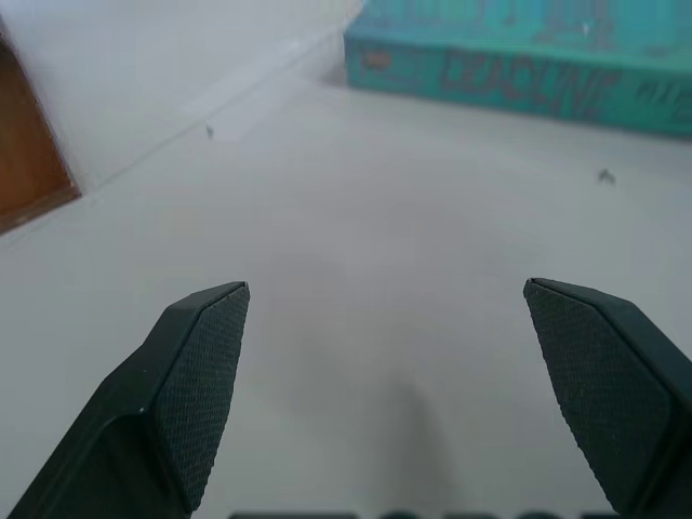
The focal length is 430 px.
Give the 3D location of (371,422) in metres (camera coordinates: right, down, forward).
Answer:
(0.008, 0.049, 0.130)

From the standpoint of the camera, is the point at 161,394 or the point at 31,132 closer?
the point at 161,394

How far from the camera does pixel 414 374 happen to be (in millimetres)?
137

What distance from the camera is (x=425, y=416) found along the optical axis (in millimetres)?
129

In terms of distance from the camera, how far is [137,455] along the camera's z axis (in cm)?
6.0

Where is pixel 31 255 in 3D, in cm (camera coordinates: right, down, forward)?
(-13.7, -0.3, 18.4)

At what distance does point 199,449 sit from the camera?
71 millimetres

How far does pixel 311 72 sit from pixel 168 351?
0.225 m

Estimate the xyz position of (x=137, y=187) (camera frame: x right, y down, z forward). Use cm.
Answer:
(-10.1, -3.6, 20.5)

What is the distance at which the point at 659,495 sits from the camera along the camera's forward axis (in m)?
0.061

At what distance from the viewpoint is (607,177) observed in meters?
0.187

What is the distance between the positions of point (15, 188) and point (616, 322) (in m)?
0.243

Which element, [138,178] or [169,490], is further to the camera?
[138,178]

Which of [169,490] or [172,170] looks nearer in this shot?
[169,490]

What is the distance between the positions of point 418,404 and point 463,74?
0.567 feet

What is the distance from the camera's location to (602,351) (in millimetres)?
72

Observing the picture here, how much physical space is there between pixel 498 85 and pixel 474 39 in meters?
0.026

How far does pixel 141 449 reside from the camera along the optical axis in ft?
0.196

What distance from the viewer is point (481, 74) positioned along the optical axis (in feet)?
0.716

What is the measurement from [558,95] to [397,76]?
0.274 feet

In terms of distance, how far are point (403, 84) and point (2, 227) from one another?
21.3 centimetres
